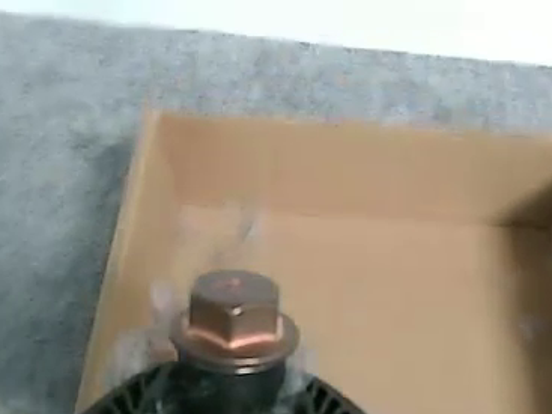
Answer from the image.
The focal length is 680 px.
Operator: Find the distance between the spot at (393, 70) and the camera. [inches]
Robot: It's about 12in away.
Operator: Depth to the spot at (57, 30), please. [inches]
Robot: About 13in.
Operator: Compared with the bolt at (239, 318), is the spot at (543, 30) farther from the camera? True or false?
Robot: True
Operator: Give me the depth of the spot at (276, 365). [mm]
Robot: Roughly 104mm.
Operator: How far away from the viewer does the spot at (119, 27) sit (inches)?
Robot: It's about 13in away.
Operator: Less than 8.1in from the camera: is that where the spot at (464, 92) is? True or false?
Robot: False
